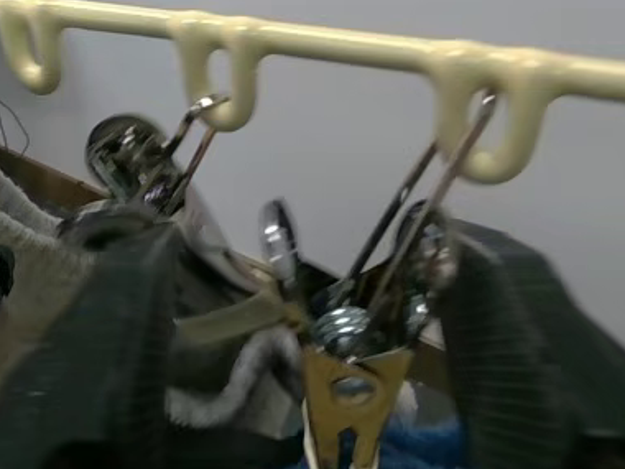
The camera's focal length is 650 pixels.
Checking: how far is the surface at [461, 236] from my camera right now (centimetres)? Approximately 9.4 centimetres.
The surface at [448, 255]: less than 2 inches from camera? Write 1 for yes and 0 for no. 0
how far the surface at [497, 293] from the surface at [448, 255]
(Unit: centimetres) Approximately 1.2 centimetres.
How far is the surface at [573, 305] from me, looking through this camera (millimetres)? Approximately 80 millimetres.
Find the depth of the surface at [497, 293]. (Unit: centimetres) Approximately 8.3 centimetres.
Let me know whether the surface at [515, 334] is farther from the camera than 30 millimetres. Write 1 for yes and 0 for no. 1
